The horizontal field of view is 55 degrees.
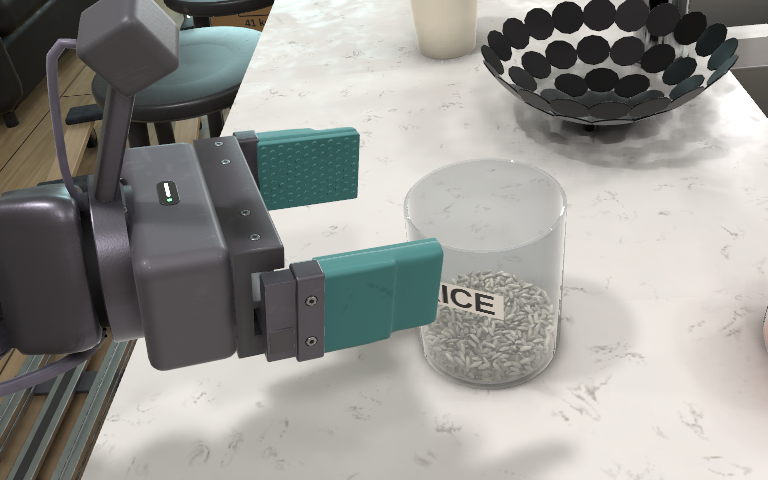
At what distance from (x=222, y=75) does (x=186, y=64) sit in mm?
100

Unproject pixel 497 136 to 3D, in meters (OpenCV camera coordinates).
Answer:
(0.097, -0.088, 0.625)

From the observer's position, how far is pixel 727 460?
359 mm

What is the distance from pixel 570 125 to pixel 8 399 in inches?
59.31

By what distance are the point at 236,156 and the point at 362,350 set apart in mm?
166

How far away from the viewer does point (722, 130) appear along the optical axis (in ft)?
1.947

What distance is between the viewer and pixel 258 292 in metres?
0.287

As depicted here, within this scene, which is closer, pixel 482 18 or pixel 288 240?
pixel 288 240

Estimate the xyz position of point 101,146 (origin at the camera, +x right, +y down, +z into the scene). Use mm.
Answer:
(-101, -33, 262)

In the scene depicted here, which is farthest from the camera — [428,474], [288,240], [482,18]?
[482,18]

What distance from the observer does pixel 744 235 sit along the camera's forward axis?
48.9 cm

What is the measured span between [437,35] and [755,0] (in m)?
0.623

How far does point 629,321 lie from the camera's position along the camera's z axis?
1.442 feet

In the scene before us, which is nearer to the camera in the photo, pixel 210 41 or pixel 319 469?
pixel 319 469

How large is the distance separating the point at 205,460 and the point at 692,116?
47.3 cm

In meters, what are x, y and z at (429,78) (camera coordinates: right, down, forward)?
(0.045, -0.160, 0.726)

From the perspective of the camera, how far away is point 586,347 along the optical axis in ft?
1.401

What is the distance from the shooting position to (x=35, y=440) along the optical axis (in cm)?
156.4

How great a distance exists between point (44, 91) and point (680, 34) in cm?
301.4

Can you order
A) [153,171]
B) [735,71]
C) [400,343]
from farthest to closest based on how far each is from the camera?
[735,71] → [400,343] → [153,171]

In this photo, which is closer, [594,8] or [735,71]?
[594,8]

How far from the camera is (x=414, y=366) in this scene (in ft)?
1.411

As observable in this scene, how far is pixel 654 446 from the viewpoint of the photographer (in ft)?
1.214
